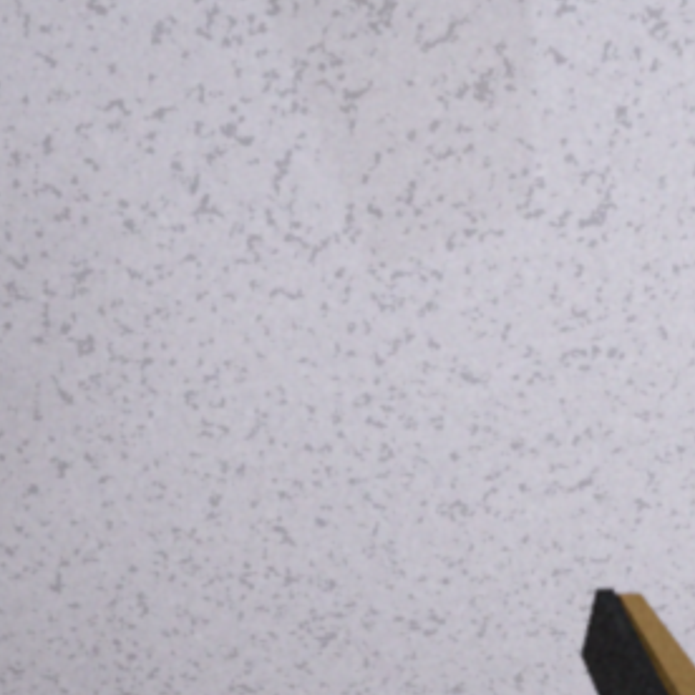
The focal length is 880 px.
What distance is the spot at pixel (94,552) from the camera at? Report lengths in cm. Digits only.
29.2
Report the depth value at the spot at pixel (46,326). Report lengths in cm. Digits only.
25.3
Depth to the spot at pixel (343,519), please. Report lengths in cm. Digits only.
29.6
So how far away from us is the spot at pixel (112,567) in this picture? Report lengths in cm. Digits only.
29.5
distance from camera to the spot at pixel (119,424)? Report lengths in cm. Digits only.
27.1
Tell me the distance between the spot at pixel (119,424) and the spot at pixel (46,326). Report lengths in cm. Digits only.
4.0
